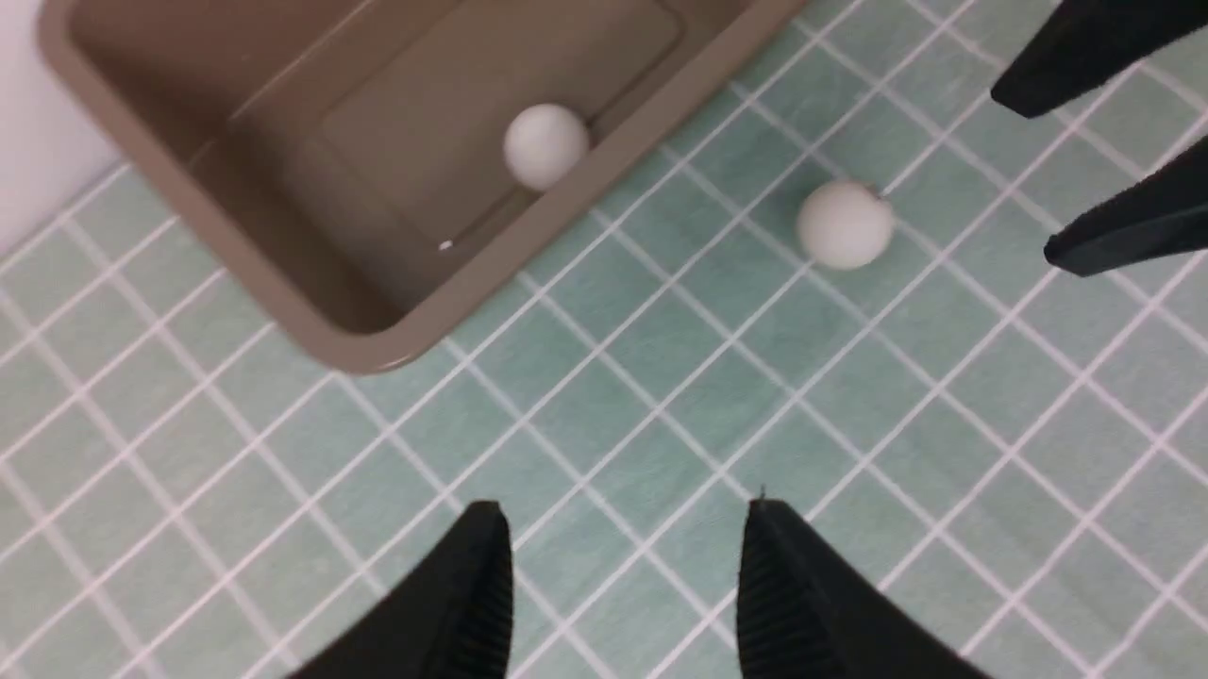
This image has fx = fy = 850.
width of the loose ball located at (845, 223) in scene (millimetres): 39
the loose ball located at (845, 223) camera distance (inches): 14.0
